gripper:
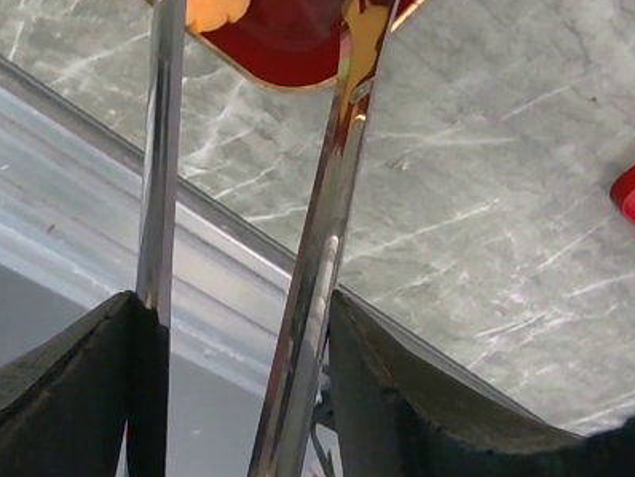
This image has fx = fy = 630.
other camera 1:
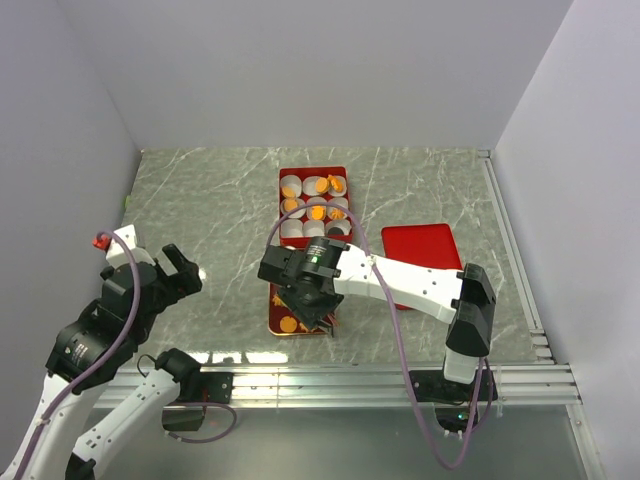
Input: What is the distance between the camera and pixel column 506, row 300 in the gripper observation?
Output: It's 37.9 centimetres away.
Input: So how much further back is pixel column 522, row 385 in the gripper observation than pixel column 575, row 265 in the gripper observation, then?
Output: About 7.3 centimetres further away.
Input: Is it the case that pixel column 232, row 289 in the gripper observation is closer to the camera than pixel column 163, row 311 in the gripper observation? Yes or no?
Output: no
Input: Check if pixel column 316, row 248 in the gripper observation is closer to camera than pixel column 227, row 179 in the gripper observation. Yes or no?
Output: yes
